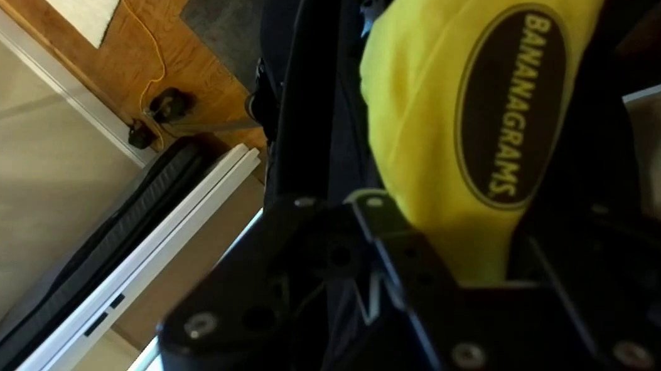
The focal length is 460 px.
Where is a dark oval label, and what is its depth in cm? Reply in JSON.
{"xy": [511, 88], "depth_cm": 11.0}
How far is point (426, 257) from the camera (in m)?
0.094
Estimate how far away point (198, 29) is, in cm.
66.2
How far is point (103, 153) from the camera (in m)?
3.059
